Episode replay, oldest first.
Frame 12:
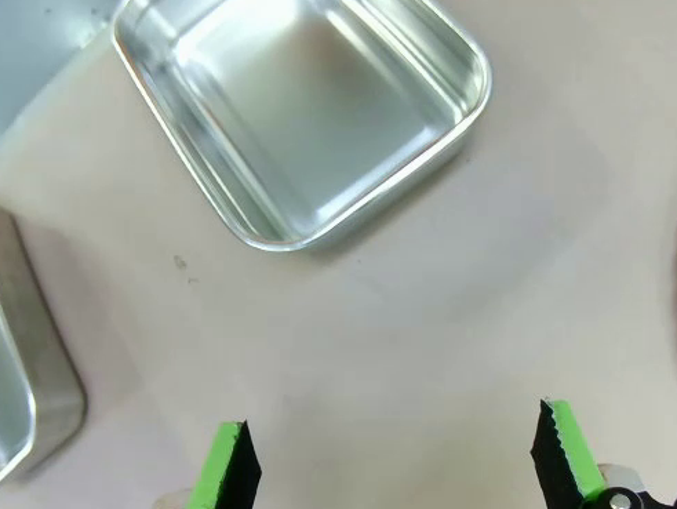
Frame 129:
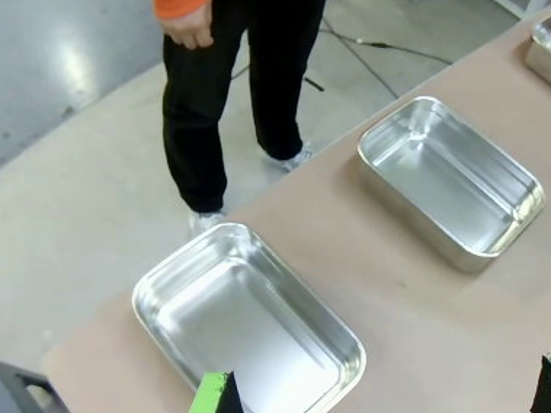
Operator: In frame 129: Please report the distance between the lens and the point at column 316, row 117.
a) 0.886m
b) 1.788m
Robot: b)
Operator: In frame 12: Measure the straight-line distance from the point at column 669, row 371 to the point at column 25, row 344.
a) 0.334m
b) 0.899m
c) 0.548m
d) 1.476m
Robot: a)
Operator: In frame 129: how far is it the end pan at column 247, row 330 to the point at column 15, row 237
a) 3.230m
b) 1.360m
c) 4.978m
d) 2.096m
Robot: b)
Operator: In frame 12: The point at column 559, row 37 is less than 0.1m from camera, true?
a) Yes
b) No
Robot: b)
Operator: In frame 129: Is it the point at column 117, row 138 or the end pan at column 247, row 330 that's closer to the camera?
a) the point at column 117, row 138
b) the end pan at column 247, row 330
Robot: b)
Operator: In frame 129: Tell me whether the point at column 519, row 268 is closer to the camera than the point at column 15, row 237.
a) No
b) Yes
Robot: b)
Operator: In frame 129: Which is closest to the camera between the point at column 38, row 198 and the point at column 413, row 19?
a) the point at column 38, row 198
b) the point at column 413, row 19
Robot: a)
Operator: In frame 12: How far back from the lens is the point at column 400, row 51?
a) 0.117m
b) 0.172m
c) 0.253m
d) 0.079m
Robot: c)
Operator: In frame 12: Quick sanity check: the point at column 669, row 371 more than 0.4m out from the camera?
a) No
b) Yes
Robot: a)
